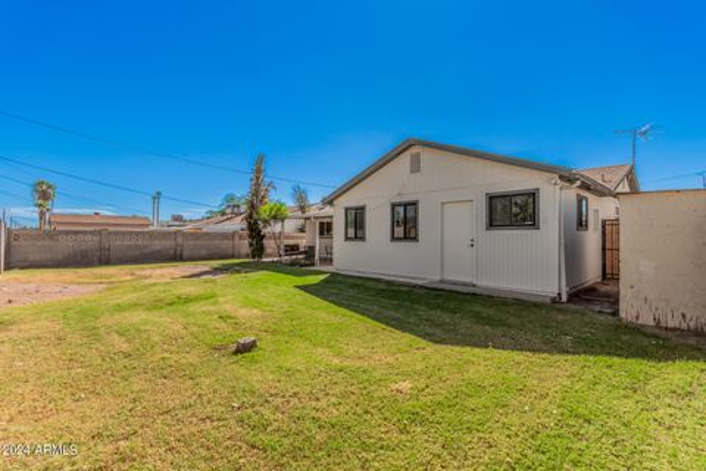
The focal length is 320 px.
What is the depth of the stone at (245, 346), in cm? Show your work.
Edge pixels: (233, 348), (257, 344)
True size ~ 31.5 cm
Size in pixels = sqrt((257 - 233)**2 + (348 - 344)**2) = 24 px
Depth = focal length * true size / size in pixels = 320 * 31.5 / 24 = 420.0 cm
